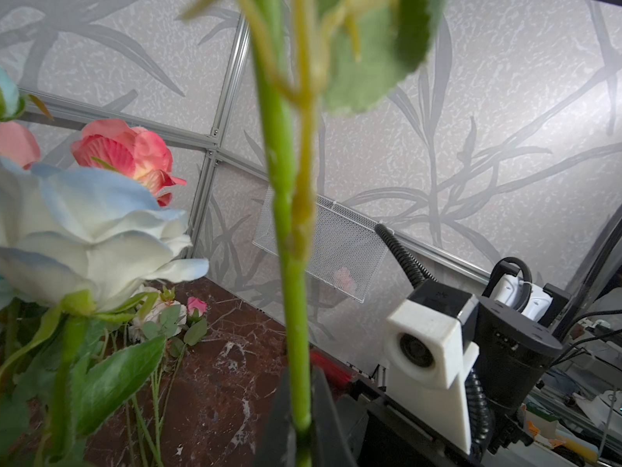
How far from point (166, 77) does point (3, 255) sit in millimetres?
680

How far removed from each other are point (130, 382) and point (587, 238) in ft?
2.864

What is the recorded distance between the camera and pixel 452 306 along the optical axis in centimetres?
13.8

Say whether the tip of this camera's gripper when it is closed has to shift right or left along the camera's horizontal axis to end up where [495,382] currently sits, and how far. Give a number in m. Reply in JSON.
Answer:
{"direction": "right", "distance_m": 0.135}

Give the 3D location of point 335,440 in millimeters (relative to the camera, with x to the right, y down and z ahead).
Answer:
(6, 46, 62)

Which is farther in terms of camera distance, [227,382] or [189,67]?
[189,67]

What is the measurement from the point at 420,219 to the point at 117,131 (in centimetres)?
67.8

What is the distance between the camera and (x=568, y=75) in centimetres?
58.0

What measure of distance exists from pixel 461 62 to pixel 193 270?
76.4 cm

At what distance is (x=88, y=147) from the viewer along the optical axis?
200mm

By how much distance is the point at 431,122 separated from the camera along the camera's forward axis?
26.39 inches

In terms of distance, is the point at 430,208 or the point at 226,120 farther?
the point at 226,120

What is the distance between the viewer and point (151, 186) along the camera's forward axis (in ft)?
0.739

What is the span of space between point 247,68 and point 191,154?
0.968 feet

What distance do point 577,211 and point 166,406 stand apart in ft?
3.083

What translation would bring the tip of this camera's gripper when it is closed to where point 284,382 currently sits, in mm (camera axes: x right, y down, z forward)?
(-5, -9, -16)

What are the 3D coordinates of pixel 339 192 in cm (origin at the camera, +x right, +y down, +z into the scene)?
(8.2, -11.1, 76.2)

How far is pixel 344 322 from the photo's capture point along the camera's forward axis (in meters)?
0.817

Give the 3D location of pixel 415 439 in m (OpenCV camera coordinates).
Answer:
(0.060, 0.111, 0.153)

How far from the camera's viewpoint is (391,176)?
71.6 cm

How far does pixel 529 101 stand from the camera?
607 millimetres

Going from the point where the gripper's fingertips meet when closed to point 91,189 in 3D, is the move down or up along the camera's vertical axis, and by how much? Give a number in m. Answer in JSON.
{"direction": "up", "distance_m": 0.066}

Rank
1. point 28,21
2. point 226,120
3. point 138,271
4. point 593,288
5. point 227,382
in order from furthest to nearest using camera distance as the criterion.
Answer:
point 226,120, point 593,288, point 227,382, point 28,21, point 138,271

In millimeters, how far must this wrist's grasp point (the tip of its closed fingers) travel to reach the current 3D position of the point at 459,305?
92

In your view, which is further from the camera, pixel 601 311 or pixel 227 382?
pixel 601 311

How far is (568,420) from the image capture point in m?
0.861

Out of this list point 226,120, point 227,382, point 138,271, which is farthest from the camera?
point 226,120
